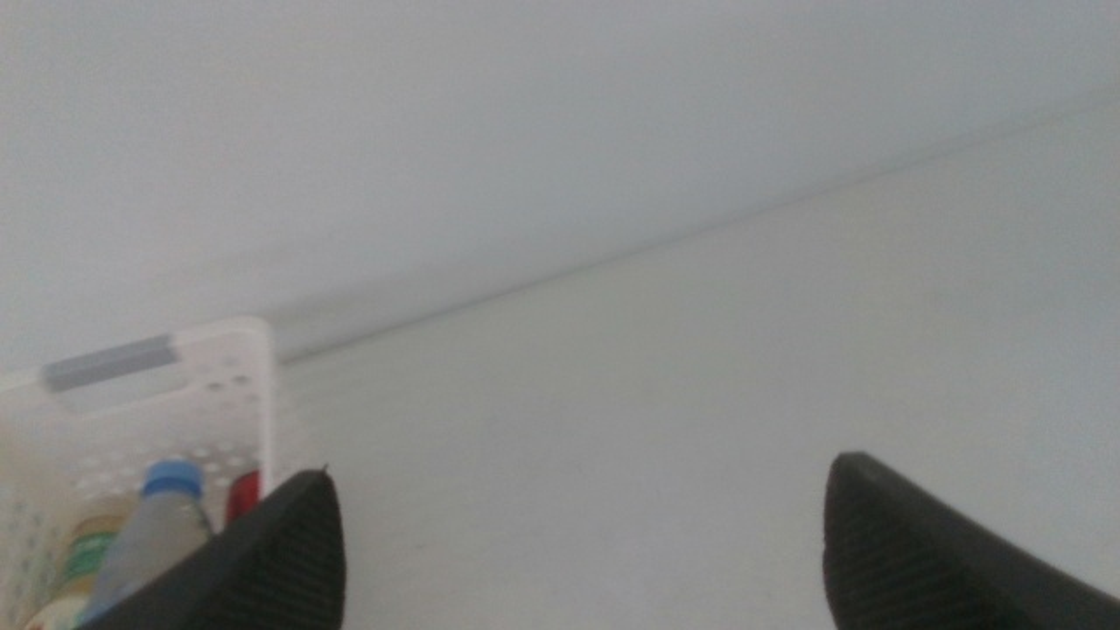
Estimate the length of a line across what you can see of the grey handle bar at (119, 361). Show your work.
Actual size: about 7.3 cm
Edges: (44, 381), (173, 347)
Size in pixels = sqrt((173 - 44)^2 + (381 - 347)^2) = 133 px
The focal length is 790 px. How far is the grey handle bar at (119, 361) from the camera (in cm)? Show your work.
Distance from the camera = focal length * actual size / size in pixels = 790 * 7.3 / 133 = 43.4 cm
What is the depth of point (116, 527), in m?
0.485
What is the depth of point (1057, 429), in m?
0.500
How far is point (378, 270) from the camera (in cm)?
60.1
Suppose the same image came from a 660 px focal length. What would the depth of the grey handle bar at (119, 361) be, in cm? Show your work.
Distance from the camera = focal length * actual size / size in pixels = 660 * 7.3 / 133 = 36.2 cm
